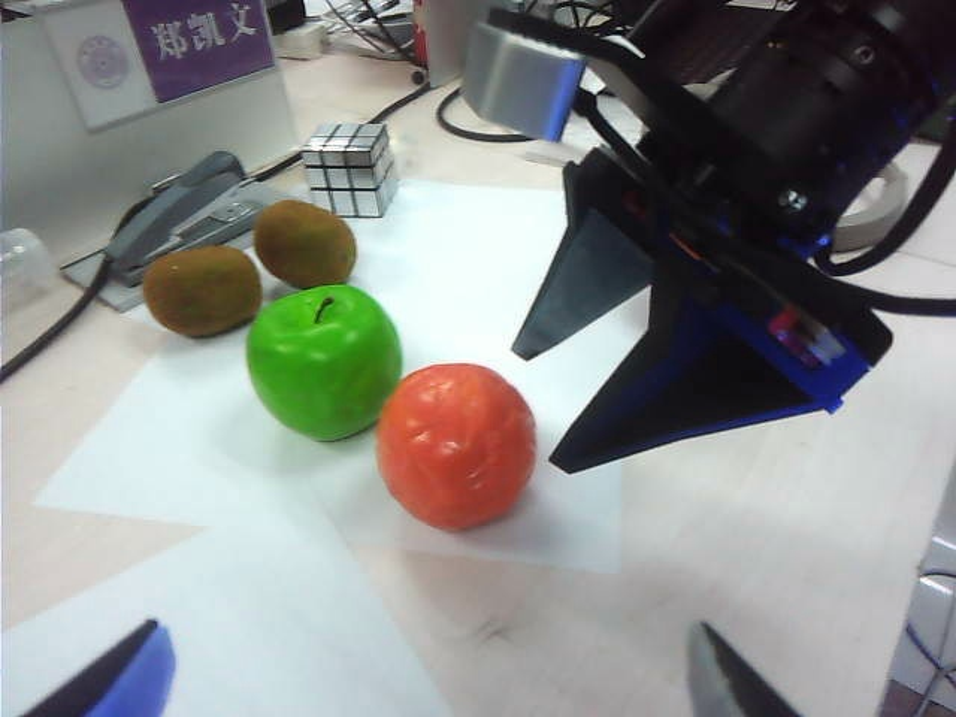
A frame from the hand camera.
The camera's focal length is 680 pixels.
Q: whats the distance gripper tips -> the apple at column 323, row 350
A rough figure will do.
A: 25 cm.
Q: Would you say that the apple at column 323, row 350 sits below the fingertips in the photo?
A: No.
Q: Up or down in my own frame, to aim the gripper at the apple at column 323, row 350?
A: Down.
